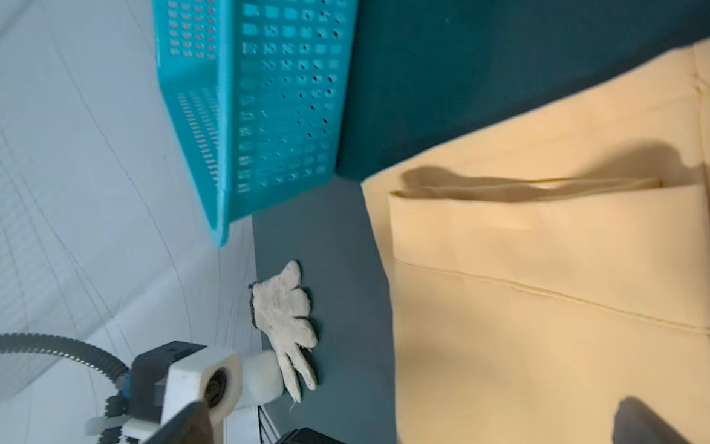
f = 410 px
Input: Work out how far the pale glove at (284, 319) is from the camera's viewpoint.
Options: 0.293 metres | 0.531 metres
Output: 0.531 metres
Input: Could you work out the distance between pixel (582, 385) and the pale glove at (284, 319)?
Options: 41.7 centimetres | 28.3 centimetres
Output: 41.7 centimetres
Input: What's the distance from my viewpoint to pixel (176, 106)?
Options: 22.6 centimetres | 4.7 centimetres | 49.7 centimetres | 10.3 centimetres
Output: 49.7 centimetres
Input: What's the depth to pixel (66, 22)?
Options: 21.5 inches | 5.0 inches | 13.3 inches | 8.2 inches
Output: 21.5 inches
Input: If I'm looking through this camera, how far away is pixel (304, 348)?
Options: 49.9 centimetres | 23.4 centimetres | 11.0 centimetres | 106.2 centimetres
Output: 49.9 centimetres
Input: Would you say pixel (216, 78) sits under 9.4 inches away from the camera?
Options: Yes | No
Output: No
